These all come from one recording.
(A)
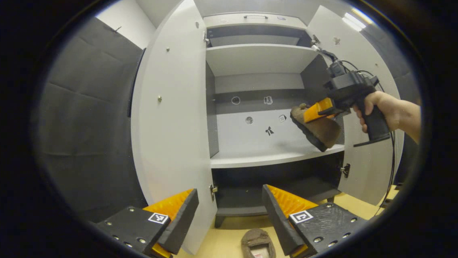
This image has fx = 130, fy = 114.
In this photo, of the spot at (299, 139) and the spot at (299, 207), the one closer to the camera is the spot at (299, 207).
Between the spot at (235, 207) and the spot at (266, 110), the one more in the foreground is the spot at (235, 207).
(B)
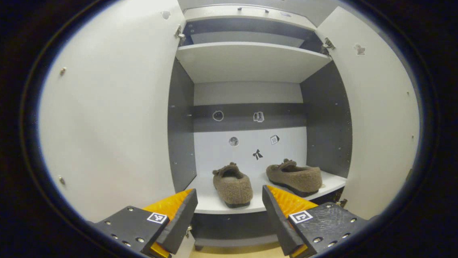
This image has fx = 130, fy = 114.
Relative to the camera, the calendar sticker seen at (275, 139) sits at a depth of 56 cm.
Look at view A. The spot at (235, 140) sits 71 cm from the camera.
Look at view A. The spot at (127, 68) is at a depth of 72 cm.
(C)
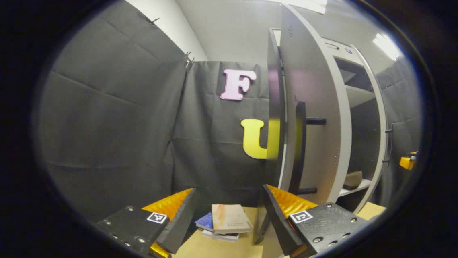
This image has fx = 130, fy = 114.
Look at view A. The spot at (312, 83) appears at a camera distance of 57 cm.
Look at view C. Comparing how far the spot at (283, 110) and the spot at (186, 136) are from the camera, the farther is the spot at (186, 136).
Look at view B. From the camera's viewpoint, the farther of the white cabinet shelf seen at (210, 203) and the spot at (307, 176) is the white cabinet shelf seen at (210, 203).
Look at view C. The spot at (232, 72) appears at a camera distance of 110 cm.
